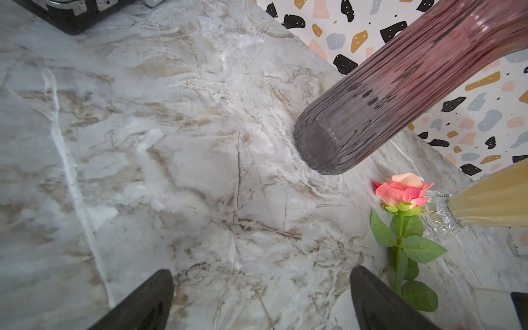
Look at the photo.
If you ran np.fliplr on the photo, which side would the pink rose near (404, 189) appear on, left or right?

Left

Which side of the image, right or left, is farther from the black case near (72, 15)?

Right

